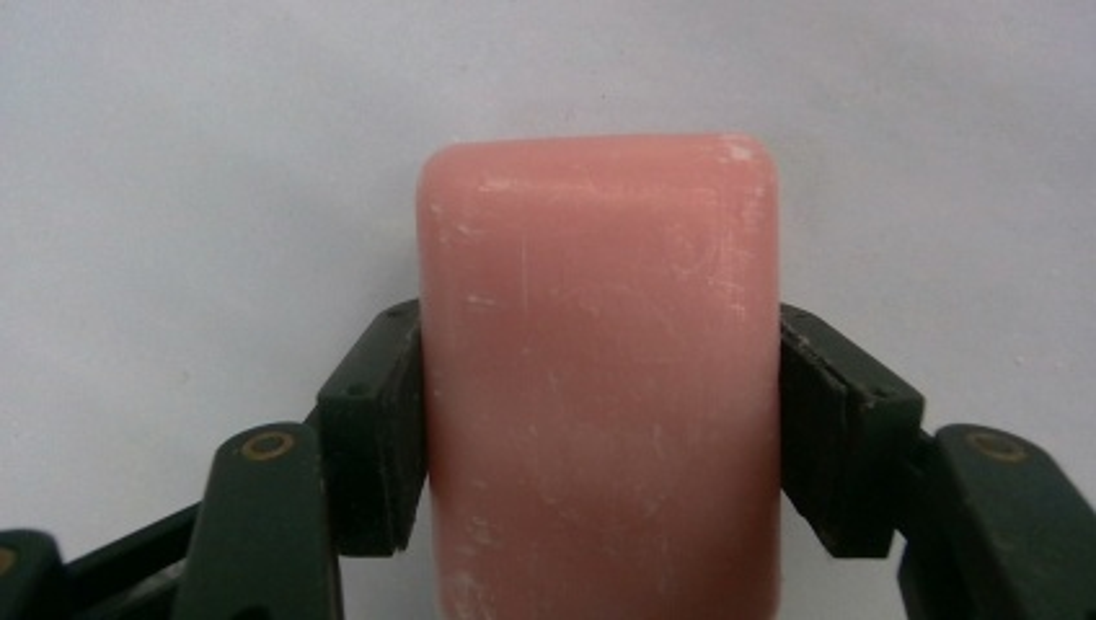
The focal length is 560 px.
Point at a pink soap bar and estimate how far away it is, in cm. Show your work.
Pixel: (598, 238)
Opposite edges: (427, 377), (776, 377)
Apparent size = 776 − 427 = 349 px
True size ≈ 4.5 cm
Depth = focal length × true size / apparent size = 560 × 4.5 / 349 = 7.2 cm
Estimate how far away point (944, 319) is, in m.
0.104
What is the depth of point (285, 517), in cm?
5.5
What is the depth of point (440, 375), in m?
0.072
